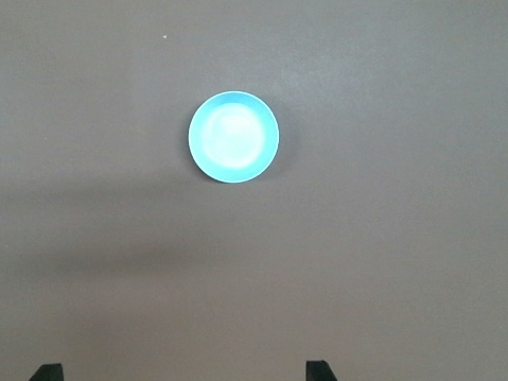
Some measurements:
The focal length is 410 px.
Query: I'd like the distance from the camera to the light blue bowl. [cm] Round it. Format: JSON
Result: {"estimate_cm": 57}
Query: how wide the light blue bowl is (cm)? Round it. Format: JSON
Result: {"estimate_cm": 12}
